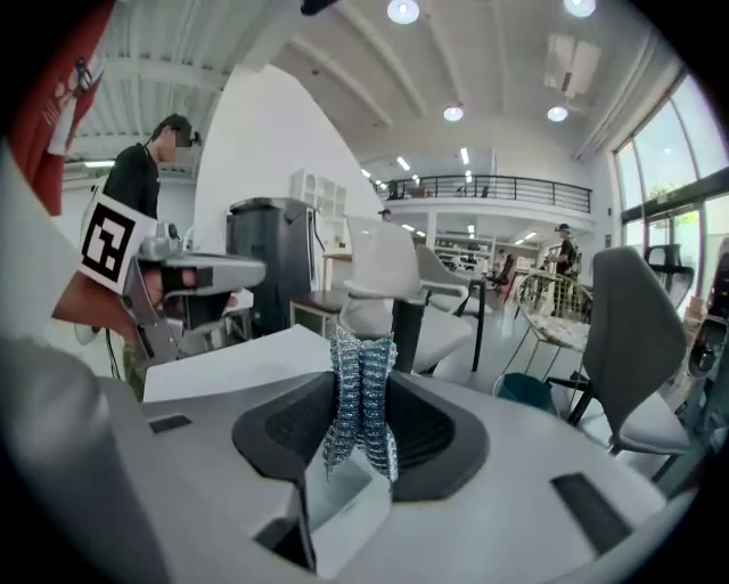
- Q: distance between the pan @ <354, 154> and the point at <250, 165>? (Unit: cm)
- I don't see the pan anywhere in the frame.
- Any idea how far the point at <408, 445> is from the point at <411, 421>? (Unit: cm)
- 1.7cm
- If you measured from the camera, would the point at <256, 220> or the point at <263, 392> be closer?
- the point at <263, 392>
